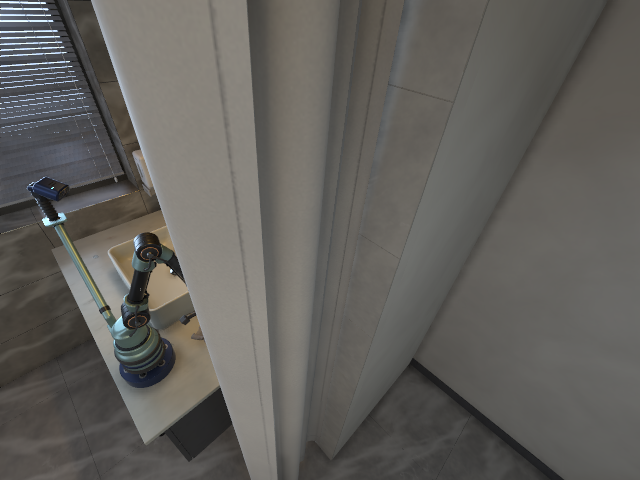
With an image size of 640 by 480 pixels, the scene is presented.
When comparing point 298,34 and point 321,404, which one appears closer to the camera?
point 298,34

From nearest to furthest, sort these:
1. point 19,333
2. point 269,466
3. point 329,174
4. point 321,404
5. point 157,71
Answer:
point 157,71 → point 329,174 → point 269,466 → point 321,404 → point 19,333

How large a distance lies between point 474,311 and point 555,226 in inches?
22.86

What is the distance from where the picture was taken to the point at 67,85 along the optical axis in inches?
54.60

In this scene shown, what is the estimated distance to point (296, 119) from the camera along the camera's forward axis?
28.7 centimetres

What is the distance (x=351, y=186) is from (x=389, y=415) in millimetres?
1695

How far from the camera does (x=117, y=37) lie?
21.2 centimetres

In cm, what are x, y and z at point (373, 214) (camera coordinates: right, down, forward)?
(10.8, -5.2, 59.7)

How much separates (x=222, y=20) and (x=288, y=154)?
13.4 cm

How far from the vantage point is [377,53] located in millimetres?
431

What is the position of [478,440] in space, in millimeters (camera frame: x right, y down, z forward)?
(913, 1155, 1699)

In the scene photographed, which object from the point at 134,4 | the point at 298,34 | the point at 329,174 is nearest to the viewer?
the point at 134,4

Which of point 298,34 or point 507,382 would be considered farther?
point 507,382

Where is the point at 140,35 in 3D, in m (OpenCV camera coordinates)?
(-0.125, -0.142, 0.205)

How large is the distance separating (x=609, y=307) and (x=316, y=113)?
1.35 m

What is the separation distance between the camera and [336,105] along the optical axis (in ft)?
1.27

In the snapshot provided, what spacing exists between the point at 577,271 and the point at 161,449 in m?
2.10

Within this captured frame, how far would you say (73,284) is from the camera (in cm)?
136.0

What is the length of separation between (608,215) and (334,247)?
94.5 cm

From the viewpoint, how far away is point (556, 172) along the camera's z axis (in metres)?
1.00

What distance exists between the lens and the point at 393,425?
68.02 inches

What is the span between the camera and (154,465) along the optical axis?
1.51m

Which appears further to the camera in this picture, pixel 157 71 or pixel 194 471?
pixel 194 471
